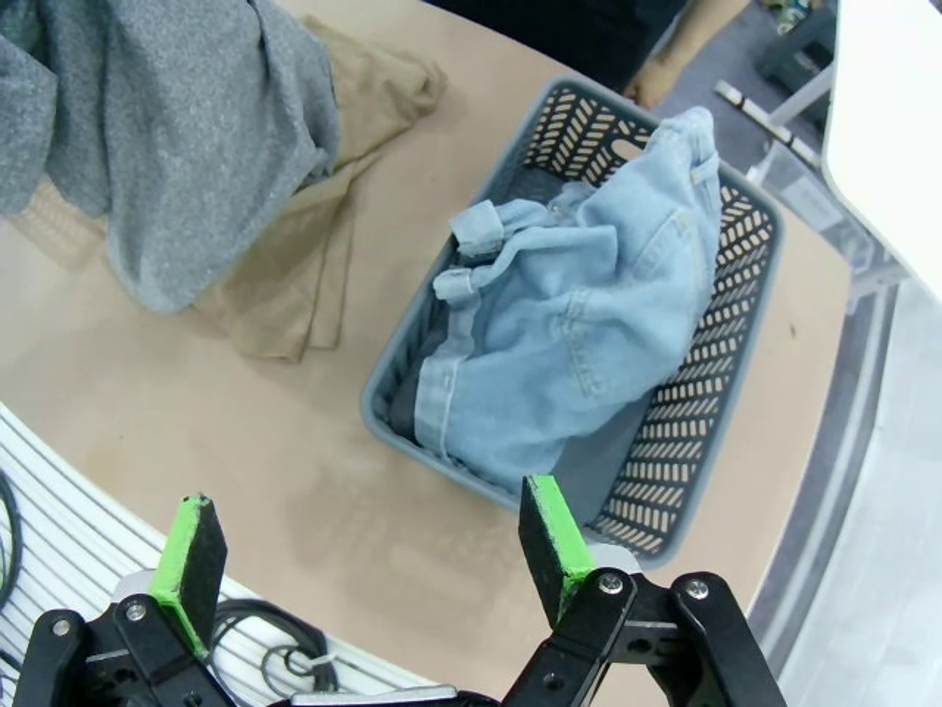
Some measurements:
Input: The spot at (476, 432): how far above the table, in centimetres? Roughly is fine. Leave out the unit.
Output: 8
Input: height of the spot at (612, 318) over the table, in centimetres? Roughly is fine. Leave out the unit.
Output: 14
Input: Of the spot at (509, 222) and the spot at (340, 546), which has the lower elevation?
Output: spot at (340, 546)
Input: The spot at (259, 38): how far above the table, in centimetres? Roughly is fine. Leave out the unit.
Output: 22
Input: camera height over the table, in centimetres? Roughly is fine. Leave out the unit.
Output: 44
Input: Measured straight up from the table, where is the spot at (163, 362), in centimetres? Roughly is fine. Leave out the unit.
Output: 0
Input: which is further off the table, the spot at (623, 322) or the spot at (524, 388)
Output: spot at (623, 322)
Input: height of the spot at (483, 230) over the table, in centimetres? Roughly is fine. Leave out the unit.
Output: 16
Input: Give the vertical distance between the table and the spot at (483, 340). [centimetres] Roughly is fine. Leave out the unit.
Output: 9
